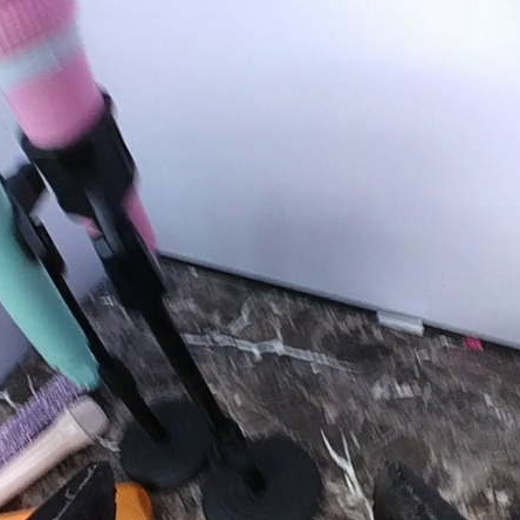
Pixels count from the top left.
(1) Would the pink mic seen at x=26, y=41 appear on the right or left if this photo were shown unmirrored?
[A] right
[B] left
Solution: B
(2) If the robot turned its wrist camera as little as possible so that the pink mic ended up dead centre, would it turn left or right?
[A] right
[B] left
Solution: B
